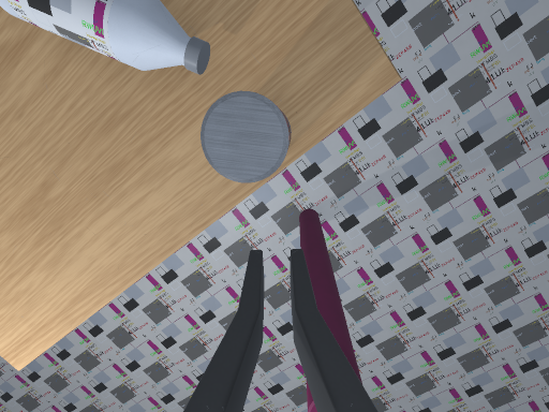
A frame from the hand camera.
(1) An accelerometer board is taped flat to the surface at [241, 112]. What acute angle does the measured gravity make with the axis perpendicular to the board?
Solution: approx. 0°
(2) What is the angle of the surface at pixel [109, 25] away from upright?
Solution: approx. 77°
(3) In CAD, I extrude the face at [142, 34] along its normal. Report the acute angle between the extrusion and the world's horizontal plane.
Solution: approx. 60°
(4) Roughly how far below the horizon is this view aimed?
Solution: approx. 73°
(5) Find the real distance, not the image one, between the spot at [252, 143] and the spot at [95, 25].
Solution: approx. 18.2cm
